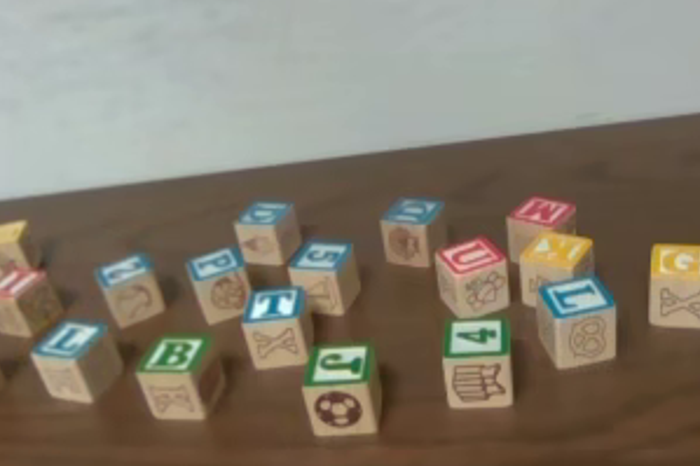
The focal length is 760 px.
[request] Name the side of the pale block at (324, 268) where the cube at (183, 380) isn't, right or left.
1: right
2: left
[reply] 1
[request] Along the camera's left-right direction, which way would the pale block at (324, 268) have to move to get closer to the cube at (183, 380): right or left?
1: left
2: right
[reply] 1
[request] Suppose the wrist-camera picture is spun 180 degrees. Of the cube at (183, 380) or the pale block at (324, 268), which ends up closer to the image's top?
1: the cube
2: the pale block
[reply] 1
